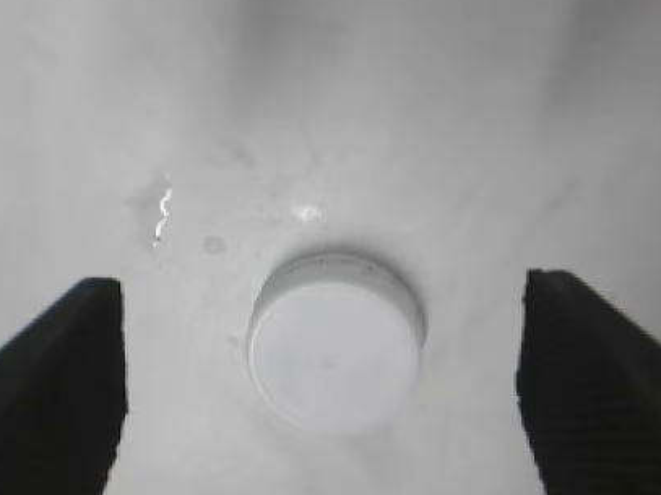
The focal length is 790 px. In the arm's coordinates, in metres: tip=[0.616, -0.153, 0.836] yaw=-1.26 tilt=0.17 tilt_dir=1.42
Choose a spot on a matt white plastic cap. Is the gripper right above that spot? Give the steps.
Matt white plastic cap: pixel (336, 330)
Going straight down, the gripper lands at: (356, 204)
Gap right in the picture ≈ -0.004 m
Gap up in the picture ≈ -0.028 m
Picture right, in the arm's axes = (cos(yaw), sin(yaw)) = (cos(-1.26), sin(-1.26)) = (0.306, -0.952)
Picture up, in the arm's axes = (-sin(yaw), cos(yaw)) = (0.952, 0.306)
Move = gap right · picture right + gap up · picture up = -0.004 · (0.306, -0.952) + (-0.028) · (0.952, 0.306) = (-0.028, -0.005) m
New position = tip + move = (0.616, -0.153) + (-0.028, -0.005) = (0.588, -0.158) m
Distance to move = √((-0.028)² + (-0.005)²) = 0.028 m
Lined up (within 0.02 m)? 0.028 ≥ 0.02, so no
